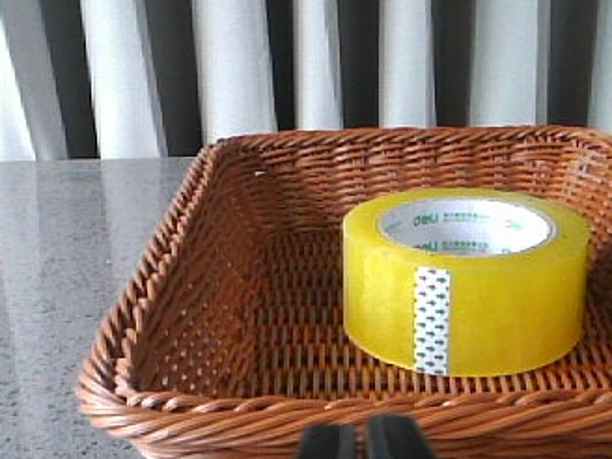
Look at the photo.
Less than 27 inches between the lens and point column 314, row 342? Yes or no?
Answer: Yes
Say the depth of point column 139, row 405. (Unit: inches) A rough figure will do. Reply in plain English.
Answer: Roughly 10 inches.
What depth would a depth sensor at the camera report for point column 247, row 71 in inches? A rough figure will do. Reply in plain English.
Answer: Looks like 30 inches.
